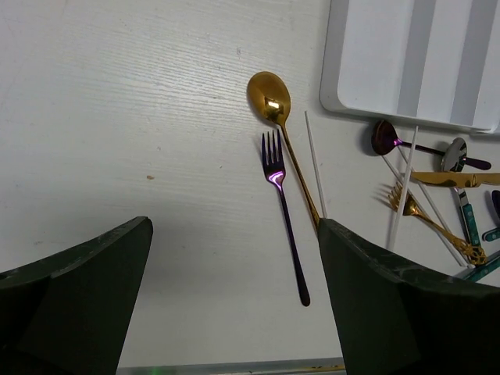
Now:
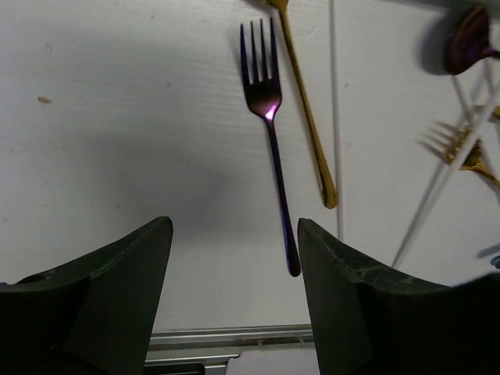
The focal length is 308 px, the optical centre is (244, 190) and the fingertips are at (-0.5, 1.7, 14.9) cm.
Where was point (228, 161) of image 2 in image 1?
[255, 214]
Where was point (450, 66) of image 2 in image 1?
[378, 150]
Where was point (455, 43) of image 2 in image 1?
[376, 136]
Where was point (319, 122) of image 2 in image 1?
[309, 186]
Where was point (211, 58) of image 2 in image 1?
[244, 152]
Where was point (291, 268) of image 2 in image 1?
[302, 299]
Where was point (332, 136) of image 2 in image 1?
[318, 195]
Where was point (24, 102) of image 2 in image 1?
[139, 179]
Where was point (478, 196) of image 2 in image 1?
[424, 235]
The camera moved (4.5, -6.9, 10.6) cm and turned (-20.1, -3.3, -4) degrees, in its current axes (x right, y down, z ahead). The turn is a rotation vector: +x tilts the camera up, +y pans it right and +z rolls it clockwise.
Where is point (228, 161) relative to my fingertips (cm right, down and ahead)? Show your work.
Match in image 1: (255, 214)
Lens distortion: small
With the camera's turn undone = (255, 214) rotated by (20.1, 3.3, 4) degrees = (276, 105)
Parallax in y = 105 - 161 = -56 px
Pixels from centre = 105 - 190 = -85 px
Depth = (focal length * move down - pixels from centre * move ahead) / parallax = (308 * (-6.9) - (-85) * 10.6) / (-56) = (-2125.2 - (-901)) / (-56) = -1224.2 / (-56) = 21.9 cm
Right of the camera = (x - centre x) * depth / focal length = (228 - 244) * 21.9 / 308 = -1.1 cm
Down from the camera = (y - centre y) * depth / focal length = (161 - 190) * 21.9 / 308 = -2.1 cm
From the fingertips = (right, down, depth) - fingertips = (-1.1, -2.1, 21.9) - (-0.5, 1.7, 14.9) = (-0.6, -3.8, 7.0) cm
Between the fingers? no
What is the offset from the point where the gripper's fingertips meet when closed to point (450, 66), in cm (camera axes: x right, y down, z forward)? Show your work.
Match in image 1: (378, 150)
Lens distortion: small
With the camera's turn undone = (378, 150) rotated by (20.1, 3.3, 4) degrees = (424, 39)
Parallax in y = 39 - 66 = -27 px
Pixels from centre = 39 - 190 = -151 px
Depth = (focal length * move down - pixels from centre * move ahead) / parallax = (308 * (-6.9) - (-151) * 10.6) / (-27) = (-2125.2 - (-1600.6)) / (-27) = -524.6 / (-27) = 19.4 cm
Right of the camera ≈ 13.2 cm
Down from the camera ≈ -7.9 cm
From the fingertips = (right, down, depth) - fingertips = (13.2, -7.9, 19.4) - (-0.5, 1.7, 14.9) = (13.7, -9.6, 4.5) cm
Between the fingers? no
